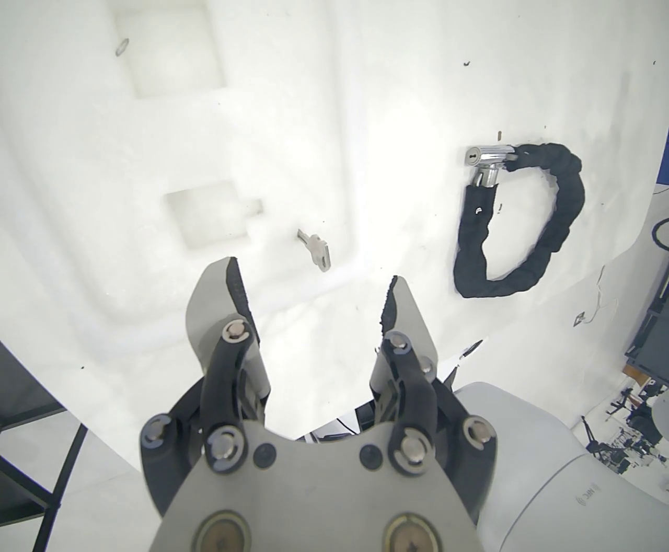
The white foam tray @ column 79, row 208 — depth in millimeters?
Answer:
131
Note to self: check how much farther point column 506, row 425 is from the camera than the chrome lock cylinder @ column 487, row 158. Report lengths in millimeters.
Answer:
157
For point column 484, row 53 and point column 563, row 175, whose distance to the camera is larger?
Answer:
point column 563, row 175
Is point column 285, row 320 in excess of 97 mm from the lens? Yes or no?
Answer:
yes
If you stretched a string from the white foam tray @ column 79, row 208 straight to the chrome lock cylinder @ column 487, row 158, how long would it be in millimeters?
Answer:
324
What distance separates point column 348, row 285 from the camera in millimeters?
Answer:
252
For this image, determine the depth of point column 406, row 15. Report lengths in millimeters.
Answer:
176
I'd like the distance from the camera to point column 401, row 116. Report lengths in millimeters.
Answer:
205
